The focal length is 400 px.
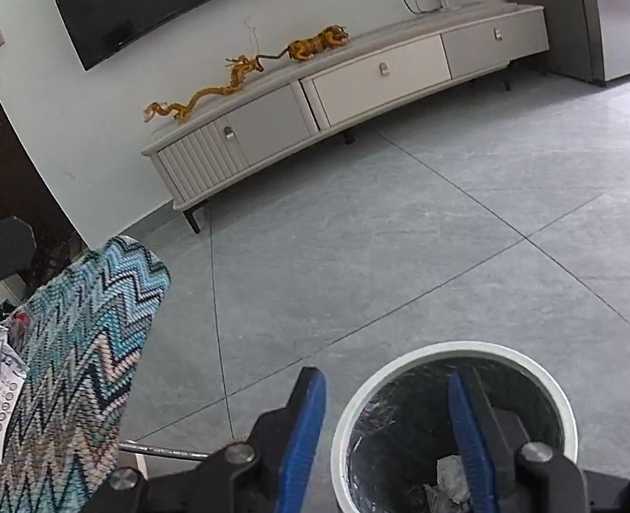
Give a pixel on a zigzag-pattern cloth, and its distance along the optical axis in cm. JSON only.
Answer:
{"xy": [69, 388], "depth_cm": 29.1}

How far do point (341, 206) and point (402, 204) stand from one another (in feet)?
0.71

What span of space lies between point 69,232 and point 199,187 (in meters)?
1.37

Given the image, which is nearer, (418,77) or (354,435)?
(354,435)

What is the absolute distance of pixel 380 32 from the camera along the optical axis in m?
1.51

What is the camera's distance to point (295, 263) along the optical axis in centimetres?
113.6

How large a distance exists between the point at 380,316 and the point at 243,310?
1.313ft

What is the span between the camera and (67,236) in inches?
87.29

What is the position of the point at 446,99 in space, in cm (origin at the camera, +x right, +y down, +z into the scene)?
(58.7, -73.9, 168.3)

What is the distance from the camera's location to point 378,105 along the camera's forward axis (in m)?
1.50

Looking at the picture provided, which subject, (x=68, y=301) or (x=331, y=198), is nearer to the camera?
(x=68, y=301)

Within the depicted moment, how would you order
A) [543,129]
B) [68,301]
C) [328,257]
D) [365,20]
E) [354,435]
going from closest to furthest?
[354,435], [68,301], [328,257], [543,129], [365,20]

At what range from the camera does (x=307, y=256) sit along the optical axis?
113.8cm

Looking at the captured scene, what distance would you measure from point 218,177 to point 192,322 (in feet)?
1.97

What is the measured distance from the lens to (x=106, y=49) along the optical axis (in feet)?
4.24

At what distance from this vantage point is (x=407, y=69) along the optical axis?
143.7 cm

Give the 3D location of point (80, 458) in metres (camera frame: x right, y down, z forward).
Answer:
(-0.177, 0.138, 0.225)

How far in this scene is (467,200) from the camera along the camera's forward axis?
3.431 feet
